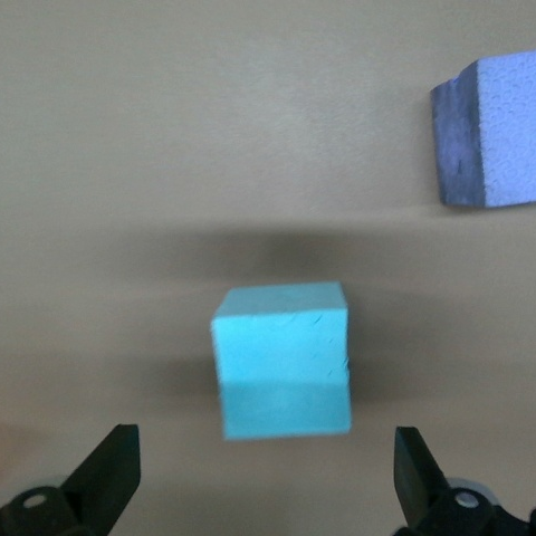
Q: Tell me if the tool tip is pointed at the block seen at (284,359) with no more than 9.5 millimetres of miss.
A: No
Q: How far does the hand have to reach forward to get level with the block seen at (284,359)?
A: 32 millimetres
